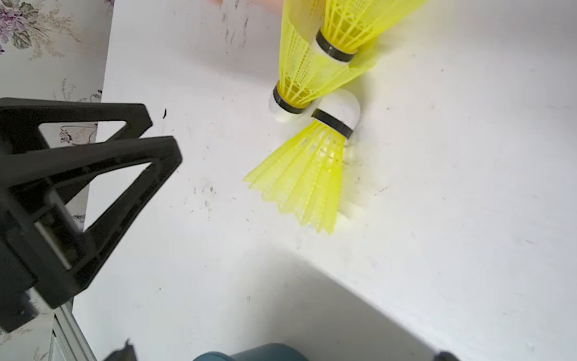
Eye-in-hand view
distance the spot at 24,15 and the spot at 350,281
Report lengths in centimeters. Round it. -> 55 cm
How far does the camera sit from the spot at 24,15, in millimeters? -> 482 mm
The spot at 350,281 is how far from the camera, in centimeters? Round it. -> 23 cm
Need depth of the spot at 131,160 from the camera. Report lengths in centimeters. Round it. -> 18 cm
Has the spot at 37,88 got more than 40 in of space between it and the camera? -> No
